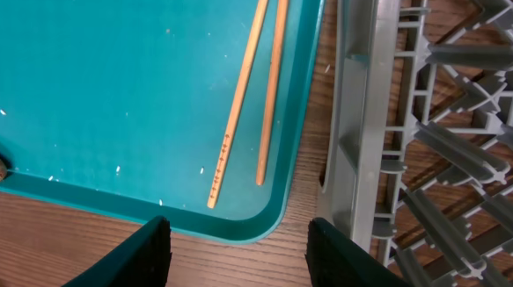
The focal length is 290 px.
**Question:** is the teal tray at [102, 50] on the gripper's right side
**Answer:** no

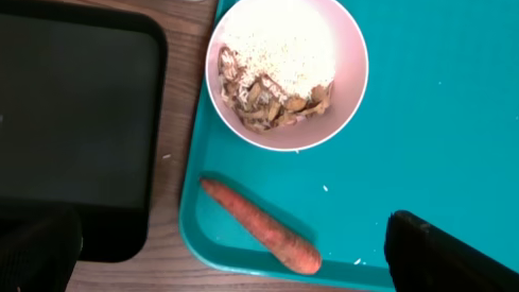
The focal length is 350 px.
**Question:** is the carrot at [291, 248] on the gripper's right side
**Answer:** yes

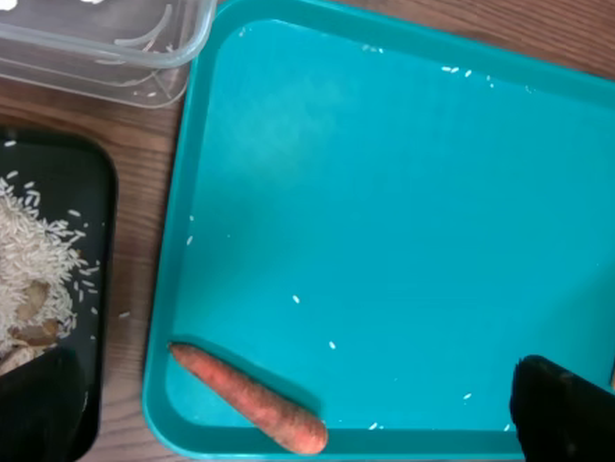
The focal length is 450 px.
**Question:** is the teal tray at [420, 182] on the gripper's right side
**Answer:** yes

